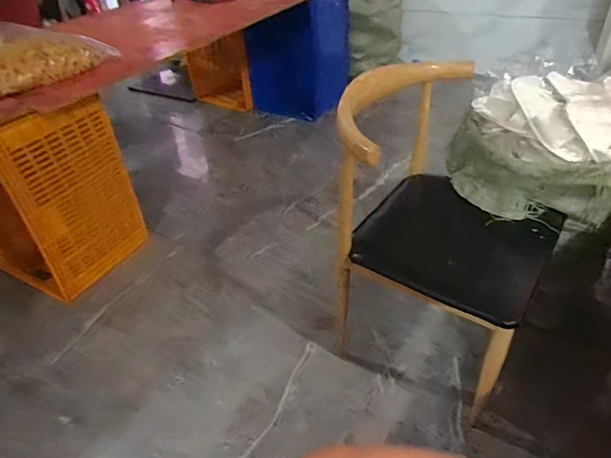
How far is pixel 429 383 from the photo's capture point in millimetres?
1190

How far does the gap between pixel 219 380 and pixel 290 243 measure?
72.4 cm

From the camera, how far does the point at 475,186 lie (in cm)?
111.4

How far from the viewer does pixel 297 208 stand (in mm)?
1954

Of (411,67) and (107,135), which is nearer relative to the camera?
(411,67)

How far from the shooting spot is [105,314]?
4.750 feet

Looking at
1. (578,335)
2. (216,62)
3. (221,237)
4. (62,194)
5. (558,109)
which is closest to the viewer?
(558,109)

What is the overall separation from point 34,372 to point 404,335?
119.5 centimetres

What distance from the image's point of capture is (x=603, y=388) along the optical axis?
1134 millimetres

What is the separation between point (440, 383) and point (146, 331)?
3.114ft

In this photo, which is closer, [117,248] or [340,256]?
[340,256]

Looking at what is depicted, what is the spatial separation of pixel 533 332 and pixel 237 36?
7.118 feet

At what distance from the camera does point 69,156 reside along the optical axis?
1.38m

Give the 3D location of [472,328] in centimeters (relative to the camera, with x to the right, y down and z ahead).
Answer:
(50.5, 30.0, 132.0)

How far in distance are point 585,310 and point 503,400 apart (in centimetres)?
34.9

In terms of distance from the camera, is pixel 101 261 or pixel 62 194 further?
pixel 101 261

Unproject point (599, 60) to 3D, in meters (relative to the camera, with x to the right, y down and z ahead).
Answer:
(1.439, -0.828, 2.139)

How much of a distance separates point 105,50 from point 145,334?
1.00m

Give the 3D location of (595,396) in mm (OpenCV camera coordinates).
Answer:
(757, 438, 1142)

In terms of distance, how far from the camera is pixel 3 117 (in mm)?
1264

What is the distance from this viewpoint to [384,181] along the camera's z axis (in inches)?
77.91

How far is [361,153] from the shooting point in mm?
791

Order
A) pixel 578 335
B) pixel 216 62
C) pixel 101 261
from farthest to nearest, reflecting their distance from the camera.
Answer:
1. pixel 216 62
2. pixel 101 261
3. pixel 578 335
